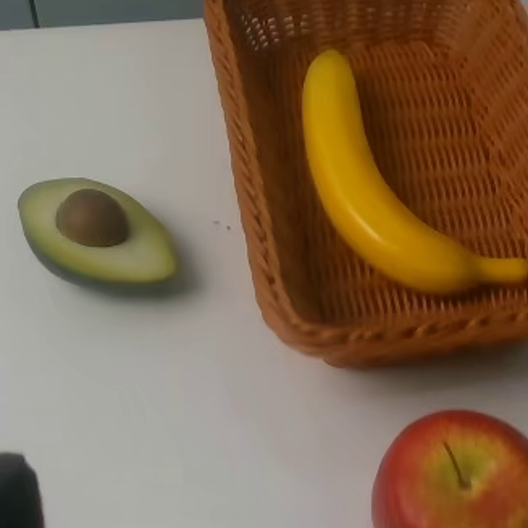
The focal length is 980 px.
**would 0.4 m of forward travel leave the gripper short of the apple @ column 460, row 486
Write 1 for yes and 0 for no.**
0

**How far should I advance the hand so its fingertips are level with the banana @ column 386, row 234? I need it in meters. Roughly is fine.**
Approximately 0.38 m

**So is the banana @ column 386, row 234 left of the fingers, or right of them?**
Right

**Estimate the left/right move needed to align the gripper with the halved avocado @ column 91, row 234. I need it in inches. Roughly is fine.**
5 in to the left

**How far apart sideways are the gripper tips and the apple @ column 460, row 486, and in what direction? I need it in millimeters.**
55 mm to the right

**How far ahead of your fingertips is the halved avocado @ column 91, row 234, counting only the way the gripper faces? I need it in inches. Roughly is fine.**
Approximately 15 in

